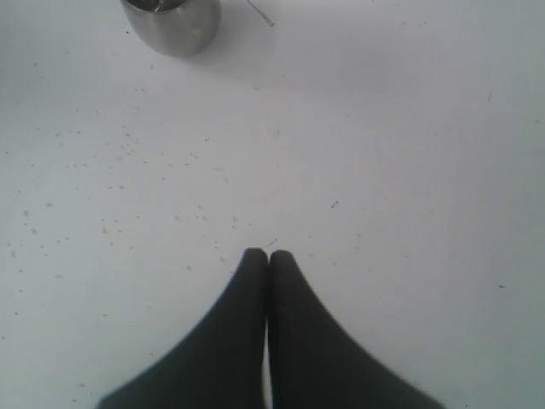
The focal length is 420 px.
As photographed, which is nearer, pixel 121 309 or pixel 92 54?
pixel 121 309

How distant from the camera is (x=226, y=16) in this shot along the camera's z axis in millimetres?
407

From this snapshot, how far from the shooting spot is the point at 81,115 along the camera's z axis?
39.4 cm

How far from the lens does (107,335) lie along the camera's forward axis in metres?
0.357

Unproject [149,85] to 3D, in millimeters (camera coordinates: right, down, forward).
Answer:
(-117, -112, 397)

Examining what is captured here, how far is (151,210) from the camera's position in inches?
14.71

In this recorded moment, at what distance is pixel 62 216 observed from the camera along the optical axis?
376mm

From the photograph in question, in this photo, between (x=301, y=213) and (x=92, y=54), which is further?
(x=92, y=54)

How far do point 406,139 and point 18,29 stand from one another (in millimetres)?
391

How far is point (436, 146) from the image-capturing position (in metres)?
0.370

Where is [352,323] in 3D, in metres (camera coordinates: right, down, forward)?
(0.065, 0.096, 0.347)

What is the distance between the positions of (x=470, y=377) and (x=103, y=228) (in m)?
0.323

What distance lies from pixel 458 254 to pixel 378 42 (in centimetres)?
20.5

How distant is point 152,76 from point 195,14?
0.087 meters

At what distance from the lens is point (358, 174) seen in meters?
0.370

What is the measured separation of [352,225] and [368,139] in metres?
0.079

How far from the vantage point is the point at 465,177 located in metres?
0.364

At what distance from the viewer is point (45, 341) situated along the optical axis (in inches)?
14.11

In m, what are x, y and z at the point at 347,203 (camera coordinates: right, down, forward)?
(0.065, -0.001, 0.365)

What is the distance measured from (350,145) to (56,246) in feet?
0.894

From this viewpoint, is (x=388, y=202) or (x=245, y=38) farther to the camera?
(x=245, y=38)
